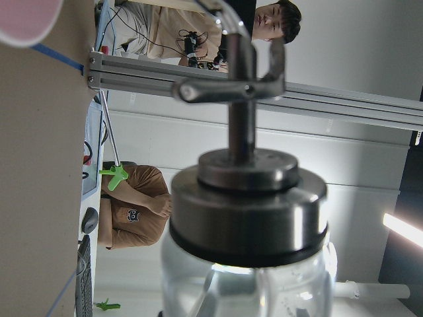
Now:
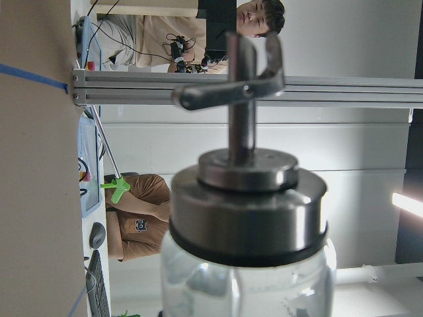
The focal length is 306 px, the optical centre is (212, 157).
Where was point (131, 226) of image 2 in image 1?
[124, 216]
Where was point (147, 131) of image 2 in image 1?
[149, 122]
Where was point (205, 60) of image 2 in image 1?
[217, 59]
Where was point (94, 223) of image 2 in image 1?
[88, 208]
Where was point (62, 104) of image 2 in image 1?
[76, 85]
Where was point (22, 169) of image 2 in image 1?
[33, 145]
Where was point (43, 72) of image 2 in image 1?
[63, 50]
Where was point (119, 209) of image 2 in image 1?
[113, 197]
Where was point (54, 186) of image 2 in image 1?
[59, 166]
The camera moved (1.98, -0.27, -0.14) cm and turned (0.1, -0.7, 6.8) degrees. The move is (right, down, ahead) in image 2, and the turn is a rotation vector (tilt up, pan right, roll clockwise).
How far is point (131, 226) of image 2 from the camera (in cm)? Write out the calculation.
Match in image 1: (124, 216)
Lens distortion: small
Corrected for the turn = (124, 216) rotated by (-0.1, 0.7, -6.8) degrees = (136, 226)
Disparity in x = 136 - 131 = 5 px, too small to triangulate
Depth ≈ 159.5 cm
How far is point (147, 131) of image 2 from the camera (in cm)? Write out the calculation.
Match in image 1: (149, 122)
Lens distortion: small
Corrected for the turn = (149, 122) rotated by (-0.1, 0.7, -6.8) degrees = (149, 130)
Disparity in x = 149 - 147 = 2 px, too small to triangulate
Depth ≈ 248.1 cm
